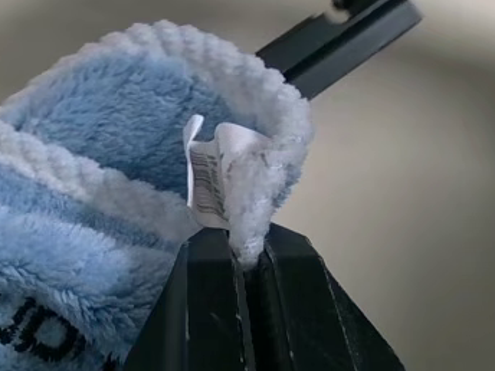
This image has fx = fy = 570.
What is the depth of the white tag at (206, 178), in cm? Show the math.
True size ≈ 1.6 cm
Edges: (192, 209), (232, 124)
Size in pixels = √((232 - 192)² + (209 - 124)²) = 94 px
Depth = focal length × true size / size in pixels = 570 × 1.6 / 94 = 9.7 cm
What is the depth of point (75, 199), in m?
0.108
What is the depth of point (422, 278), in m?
0.191
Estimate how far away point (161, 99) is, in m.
0.112
